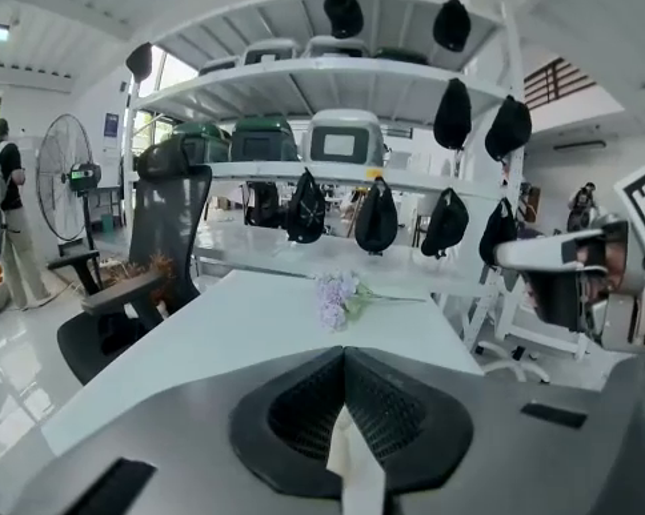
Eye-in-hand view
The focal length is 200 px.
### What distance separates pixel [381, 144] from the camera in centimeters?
74.0

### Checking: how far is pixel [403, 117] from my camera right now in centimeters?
103.2

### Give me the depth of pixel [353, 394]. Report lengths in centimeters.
9.6

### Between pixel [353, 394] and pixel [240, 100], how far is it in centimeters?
138.4

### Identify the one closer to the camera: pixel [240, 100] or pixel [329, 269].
pixel [329, 269]

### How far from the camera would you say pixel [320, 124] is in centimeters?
72.2

